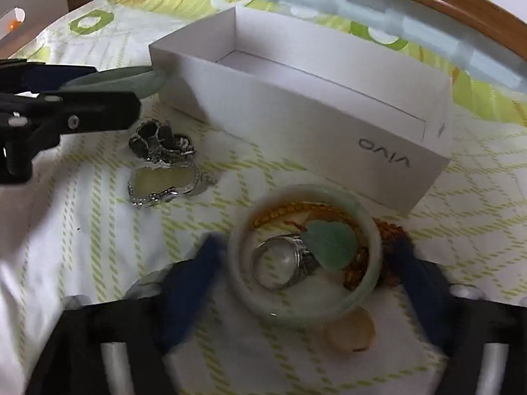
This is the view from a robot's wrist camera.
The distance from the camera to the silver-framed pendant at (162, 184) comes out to 13 centimeters.
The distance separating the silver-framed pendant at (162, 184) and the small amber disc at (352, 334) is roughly 12 centimeters.
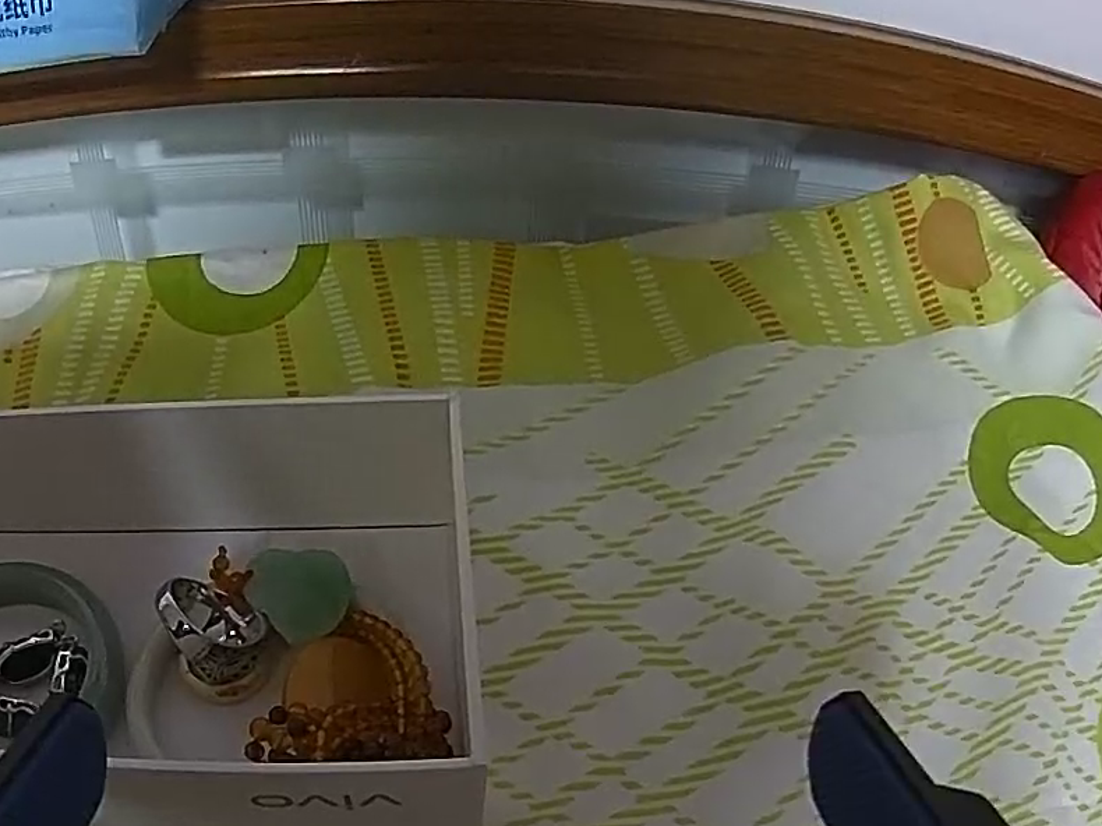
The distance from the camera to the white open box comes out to 14 centimeters.
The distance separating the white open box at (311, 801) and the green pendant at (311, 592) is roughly 6 centimeters.
